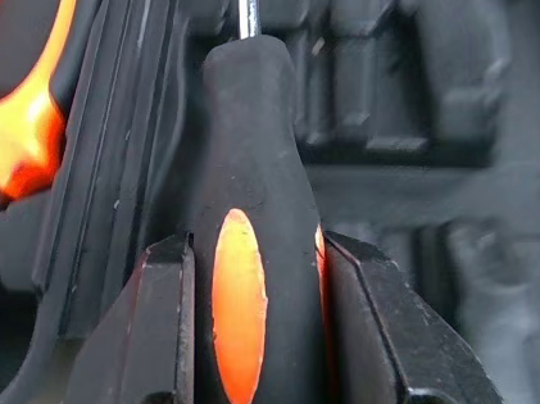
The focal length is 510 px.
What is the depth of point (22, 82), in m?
0.144
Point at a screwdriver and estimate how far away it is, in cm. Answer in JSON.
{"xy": [263, 402], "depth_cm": 7.3}
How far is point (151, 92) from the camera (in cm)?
12.7
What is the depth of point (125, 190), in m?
0.117
